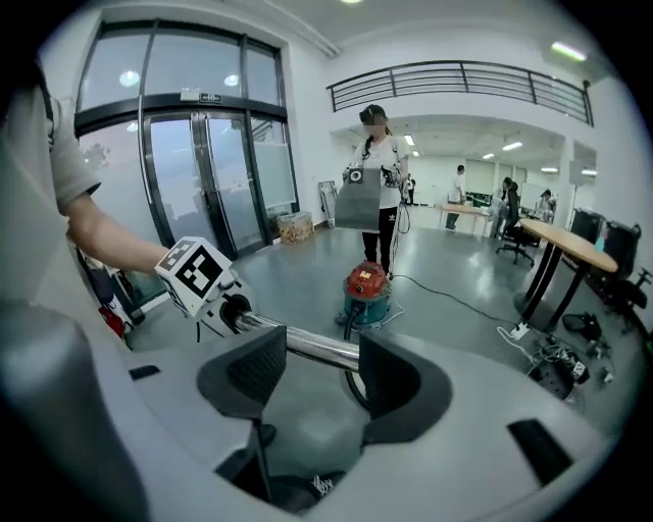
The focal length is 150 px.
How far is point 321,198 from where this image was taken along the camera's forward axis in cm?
366.5

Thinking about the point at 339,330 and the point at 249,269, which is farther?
the point at 249,269

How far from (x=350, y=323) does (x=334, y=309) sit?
1.535ft

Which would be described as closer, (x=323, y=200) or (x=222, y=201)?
(x=222, y=201)

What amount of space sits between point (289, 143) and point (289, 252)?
2.424 m

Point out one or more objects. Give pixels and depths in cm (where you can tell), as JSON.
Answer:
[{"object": "grey board", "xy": [360, 199], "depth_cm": 97.8}, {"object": "wand", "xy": [301, 345]}, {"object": "red vacuum cleaner", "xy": [366, 285], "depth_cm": 93.9}]

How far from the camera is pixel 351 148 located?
4307mm

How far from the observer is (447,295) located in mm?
1257

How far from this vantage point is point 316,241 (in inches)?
119.59

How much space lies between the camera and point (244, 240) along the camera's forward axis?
2.638m

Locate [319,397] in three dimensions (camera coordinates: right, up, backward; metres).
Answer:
(-0.012, -0.802, -0.698)

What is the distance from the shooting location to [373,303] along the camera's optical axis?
0.962 metres

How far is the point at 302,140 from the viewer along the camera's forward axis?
281.5 cm

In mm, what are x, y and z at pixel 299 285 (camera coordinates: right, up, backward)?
(-257, -344, -1734)

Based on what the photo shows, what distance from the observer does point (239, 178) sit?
7.600 ft

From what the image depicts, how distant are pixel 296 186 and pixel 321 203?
0.755 meters

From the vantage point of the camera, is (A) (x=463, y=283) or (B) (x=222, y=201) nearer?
(A) (x=463, y=283)

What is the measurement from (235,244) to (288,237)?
1.011 m
